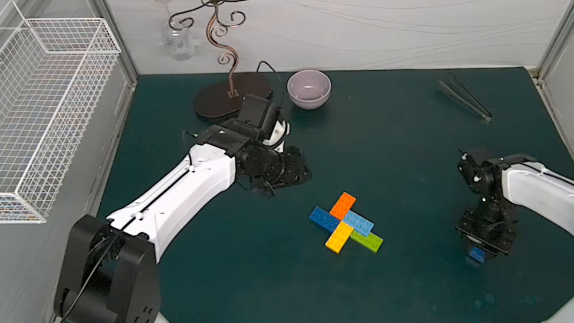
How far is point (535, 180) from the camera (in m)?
0.622
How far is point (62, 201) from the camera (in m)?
0.636
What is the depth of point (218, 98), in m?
1.154
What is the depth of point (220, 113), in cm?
111.7
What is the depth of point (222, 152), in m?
0.601
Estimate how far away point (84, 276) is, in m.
0.449
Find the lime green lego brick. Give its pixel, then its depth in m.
(373, 242), 0.913 m
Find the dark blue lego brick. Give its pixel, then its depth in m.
(318, 215), 0.941 m
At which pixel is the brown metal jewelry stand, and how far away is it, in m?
(217, 102), 1.143 m
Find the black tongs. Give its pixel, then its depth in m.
(475, 105), 1.154 m
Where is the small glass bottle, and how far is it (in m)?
(178, 42), 1.005 m
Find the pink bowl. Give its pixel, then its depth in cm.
(308, 90), 115.4 cm
